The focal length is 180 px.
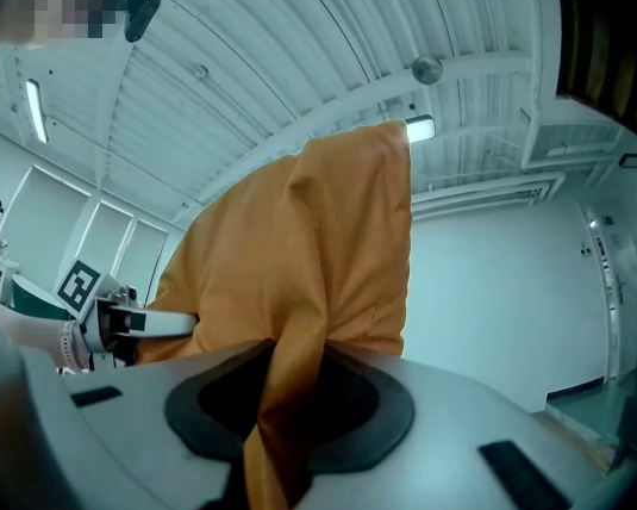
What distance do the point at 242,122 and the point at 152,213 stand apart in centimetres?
307.7

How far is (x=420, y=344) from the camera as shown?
67.82 inches

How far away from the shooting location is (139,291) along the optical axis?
260.4 centimetres

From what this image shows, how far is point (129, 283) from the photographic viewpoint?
2.401 metres

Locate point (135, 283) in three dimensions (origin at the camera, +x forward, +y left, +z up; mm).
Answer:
(2525, 3658, -590)

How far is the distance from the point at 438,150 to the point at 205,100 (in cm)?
239.7

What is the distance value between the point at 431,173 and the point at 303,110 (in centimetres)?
161.9

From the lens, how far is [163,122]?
4.134 ft

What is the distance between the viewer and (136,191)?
2.231m

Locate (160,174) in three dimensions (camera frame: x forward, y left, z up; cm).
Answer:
(198.9, 238.7, 124.9)

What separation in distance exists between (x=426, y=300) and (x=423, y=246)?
0.666 meters

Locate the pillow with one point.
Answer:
(295, 349)

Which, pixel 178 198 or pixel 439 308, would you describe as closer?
pixel 439 308

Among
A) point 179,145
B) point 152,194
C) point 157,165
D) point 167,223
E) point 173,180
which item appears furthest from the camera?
point 167,223

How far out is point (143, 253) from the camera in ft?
8.955

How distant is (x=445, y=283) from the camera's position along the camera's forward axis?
6.011 ft

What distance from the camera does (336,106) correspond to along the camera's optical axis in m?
1.237
